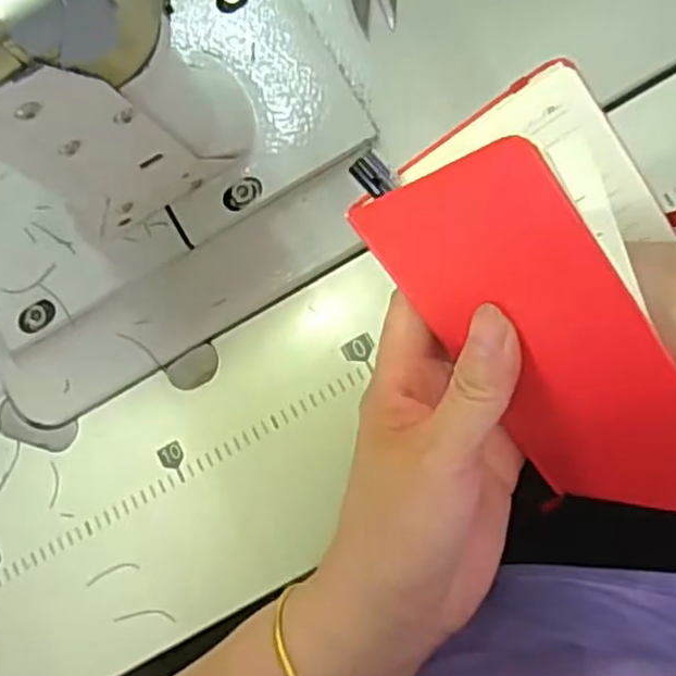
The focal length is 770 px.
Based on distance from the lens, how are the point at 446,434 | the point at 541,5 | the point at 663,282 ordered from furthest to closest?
the point at 541,5 > the point at 446,434 > the point at 663,282

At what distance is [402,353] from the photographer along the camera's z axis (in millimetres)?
291

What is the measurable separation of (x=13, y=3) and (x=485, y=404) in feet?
0.59

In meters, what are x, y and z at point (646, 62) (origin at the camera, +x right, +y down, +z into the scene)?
(0.137, -0.123, 0.347)

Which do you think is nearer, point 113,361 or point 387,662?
point 387,662

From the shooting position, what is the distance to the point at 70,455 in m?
0.36

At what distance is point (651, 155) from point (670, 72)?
0.134 ft

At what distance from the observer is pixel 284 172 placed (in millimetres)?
352

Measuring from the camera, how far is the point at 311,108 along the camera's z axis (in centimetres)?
35.3

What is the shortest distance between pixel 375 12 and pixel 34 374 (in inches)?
9.25

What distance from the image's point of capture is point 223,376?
14.04 inches

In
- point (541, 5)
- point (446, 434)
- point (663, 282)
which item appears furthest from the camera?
point (541, 5)

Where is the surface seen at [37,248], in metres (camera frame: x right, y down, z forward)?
(-0.141, -0.042, 0.353)

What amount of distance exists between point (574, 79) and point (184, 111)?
0.14m

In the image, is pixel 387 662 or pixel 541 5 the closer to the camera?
pixel 387 662

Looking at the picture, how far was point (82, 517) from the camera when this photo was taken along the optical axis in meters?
0.35

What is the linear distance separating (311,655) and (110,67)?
207 millimetres

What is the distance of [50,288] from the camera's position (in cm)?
35.3

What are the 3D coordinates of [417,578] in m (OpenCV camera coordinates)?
(0.027, 0.081, 0.262)

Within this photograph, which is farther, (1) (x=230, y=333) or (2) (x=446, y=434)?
(1) (x=230, y=333)

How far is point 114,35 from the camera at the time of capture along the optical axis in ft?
0.71

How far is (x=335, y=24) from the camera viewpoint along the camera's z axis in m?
0.36

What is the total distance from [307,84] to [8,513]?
24.6cm
